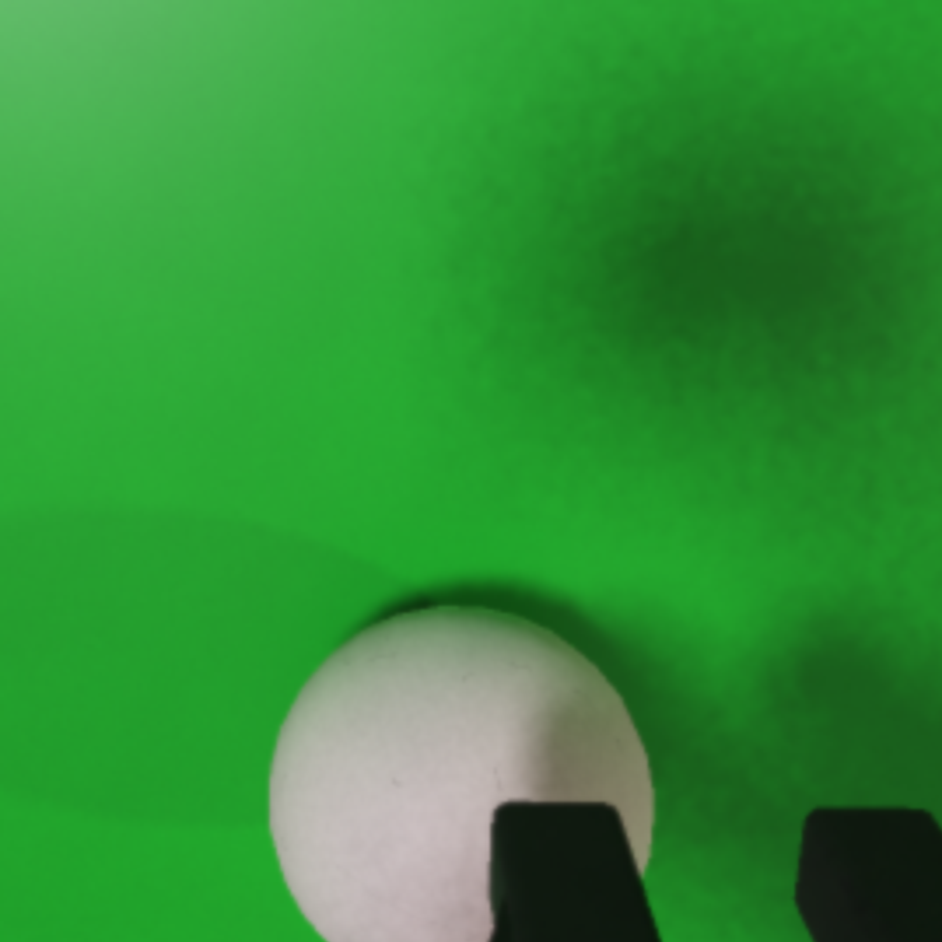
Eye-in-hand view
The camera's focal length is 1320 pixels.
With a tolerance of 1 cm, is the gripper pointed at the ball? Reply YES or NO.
NO
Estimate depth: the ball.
12.1 cm
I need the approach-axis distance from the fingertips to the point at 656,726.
5.6 cm
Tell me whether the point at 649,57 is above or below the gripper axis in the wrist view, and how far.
5.6 cm up
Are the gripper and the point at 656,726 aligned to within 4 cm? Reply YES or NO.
YES
